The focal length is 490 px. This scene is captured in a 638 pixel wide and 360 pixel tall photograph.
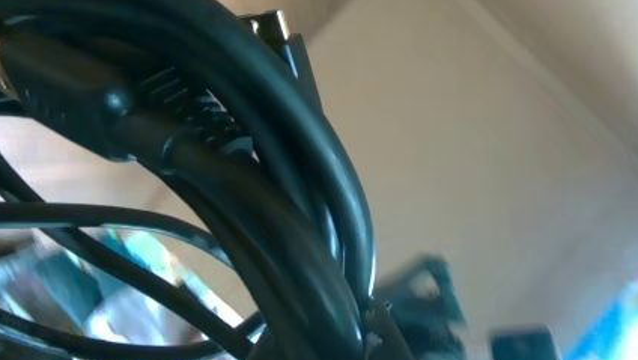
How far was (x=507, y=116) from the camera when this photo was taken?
0.925 metres

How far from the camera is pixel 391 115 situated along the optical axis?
3.091 feet

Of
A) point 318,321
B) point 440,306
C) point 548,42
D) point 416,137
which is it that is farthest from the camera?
point 416,137

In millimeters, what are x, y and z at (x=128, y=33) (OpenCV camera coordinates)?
(-31, -24, 80)

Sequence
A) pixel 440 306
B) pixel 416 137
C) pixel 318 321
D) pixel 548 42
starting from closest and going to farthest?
pixel 318 321, pixel 440 306, pixel 548 42, pixel 416 137

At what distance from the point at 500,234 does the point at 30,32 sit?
0.968 m

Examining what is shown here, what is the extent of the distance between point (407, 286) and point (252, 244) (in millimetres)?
248

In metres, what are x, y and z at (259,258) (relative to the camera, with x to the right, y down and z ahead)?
(-0.009, 0.012, 0.074)

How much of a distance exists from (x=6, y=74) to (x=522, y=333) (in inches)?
13.00

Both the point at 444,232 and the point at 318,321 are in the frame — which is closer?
the point at 318,321

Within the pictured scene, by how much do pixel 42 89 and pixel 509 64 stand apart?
954 millimetres

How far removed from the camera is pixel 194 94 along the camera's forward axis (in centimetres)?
8.2

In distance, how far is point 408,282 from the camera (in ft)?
0.993

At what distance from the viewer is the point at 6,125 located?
0.406 m

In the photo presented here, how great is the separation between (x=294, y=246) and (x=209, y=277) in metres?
0.920

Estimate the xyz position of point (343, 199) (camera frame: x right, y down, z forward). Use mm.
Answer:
(4, 3, 83)

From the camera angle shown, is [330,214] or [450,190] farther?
[450,190]

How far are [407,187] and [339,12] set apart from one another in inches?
14.30

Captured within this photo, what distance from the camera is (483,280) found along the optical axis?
0.963m

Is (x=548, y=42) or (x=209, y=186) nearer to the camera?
(x=209, y=186)

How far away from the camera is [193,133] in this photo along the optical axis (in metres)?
0.079

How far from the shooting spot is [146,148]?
79mm

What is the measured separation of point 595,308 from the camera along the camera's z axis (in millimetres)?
961
